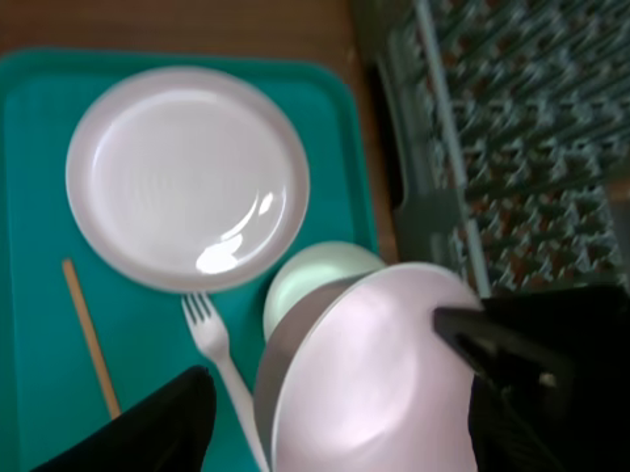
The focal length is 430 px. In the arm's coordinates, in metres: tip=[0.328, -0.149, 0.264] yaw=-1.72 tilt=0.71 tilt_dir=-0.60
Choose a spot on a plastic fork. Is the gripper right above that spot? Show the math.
Plastic fork: at (218, 346)
Where the gripper would land: (224, 329)
Error right in the image ≈ -0.003 m
Error up in the image ≈ -0.014 m
Image right, in the arm's axes = (cos(yaw), sin(yaw)) = (cos(-1.72), sin(-1.72)) = (-0.149, -0.989)
Image up, in the arm's axes = (-sin(yaw), cos(yaw)) = (0.989, -0.149)
Move = error right * image right + error up * image up = -0.003 * (-0.149, -0.989) + (-0.014) * (0.989, -0.149) = (-0.013, 0.005) m
New position = tip + move = (0.328, -0.149) + (-0.013, 0.005) = (0.315, -0.144) m
Length of the move = sqrt((-0.013)^2 + 0.005^2) = 0.014 m
Lined up (within 0.02 m)? 0.014 < 0.02, so yes
